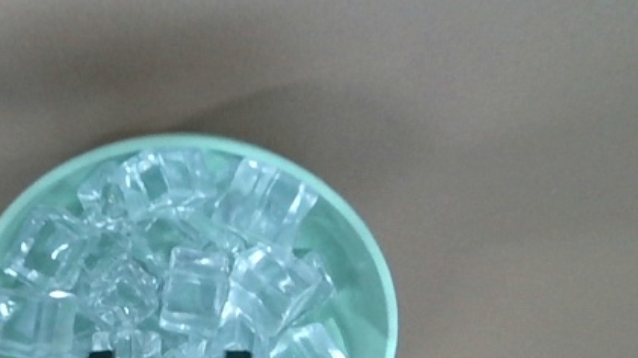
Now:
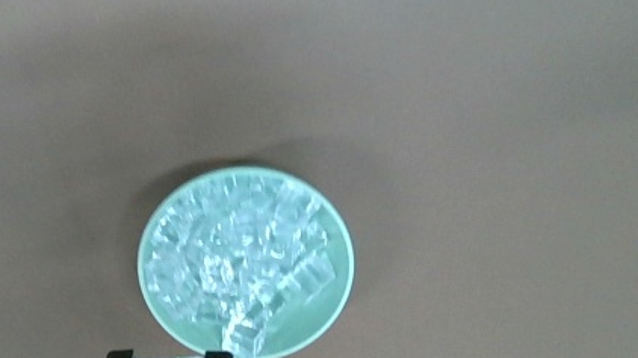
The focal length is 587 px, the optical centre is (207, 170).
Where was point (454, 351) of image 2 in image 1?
out of view
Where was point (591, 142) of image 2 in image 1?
out of view
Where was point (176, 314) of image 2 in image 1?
out of view
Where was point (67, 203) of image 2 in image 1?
out of view
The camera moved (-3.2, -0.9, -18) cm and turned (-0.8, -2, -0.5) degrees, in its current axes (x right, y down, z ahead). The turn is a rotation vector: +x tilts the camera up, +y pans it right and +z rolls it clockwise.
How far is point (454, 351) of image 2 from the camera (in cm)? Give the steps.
In image 1: out of view, so can't triangulate
Estimated depth ≈ 43.5 cm
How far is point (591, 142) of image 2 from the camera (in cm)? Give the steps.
In image 1: out of view, so can't triangulate
Estimated depth ≈ 38.1 cm
